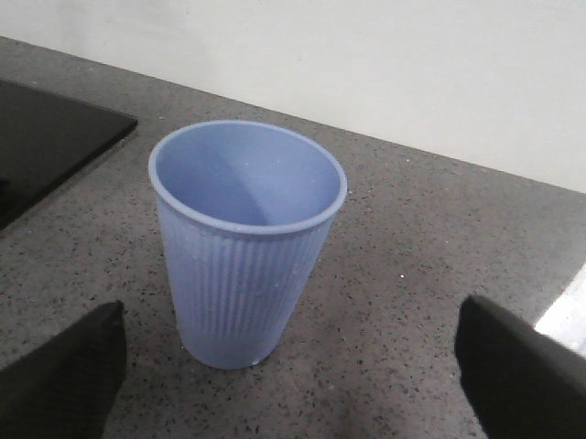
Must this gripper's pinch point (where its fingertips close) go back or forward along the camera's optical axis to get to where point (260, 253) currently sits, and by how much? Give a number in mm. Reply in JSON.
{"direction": "forward", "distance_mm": 52}

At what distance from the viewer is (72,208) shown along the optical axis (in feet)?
1.03

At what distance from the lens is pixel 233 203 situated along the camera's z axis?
0.781ft

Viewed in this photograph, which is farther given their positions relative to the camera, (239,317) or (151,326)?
(151,326)

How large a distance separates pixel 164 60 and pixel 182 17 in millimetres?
53

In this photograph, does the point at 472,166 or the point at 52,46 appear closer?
the point at 472,166

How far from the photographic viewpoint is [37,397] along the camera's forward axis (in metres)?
0.08

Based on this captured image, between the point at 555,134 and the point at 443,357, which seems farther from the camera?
the point at 555,134

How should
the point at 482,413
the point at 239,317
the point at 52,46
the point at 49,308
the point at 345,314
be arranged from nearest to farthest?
the point at 482,413
the point at 239,317
the point at 49,308
the point at 345,314
the point at 52,46

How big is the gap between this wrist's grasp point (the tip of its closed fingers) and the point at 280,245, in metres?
0.06

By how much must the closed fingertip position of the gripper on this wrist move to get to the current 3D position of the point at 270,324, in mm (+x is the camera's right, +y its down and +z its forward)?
(-13, 23, 96)

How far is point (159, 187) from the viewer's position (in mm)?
169

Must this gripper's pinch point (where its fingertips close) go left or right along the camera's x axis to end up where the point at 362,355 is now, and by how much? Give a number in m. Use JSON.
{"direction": "right", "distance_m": 0.037}

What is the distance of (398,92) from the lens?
0.44m

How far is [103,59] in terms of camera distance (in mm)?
501

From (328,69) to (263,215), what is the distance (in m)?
0.25

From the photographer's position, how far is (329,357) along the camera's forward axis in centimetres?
25.1

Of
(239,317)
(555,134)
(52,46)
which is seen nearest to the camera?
(239,317)

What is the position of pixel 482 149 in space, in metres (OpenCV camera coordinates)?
(0.186, -0.060, 0.450)

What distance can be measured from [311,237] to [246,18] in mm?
328

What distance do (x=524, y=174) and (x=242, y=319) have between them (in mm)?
369

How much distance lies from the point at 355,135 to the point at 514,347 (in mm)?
390

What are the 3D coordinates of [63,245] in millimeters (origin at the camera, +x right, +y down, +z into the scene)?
(-147, 22, 285)

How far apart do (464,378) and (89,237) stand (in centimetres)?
25.4

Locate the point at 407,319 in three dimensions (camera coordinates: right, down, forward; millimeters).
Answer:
(70, 69, 283)

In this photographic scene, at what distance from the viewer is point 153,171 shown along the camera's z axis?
6.97 inches

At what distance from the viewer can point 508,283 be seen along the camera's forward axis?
1.077 feet
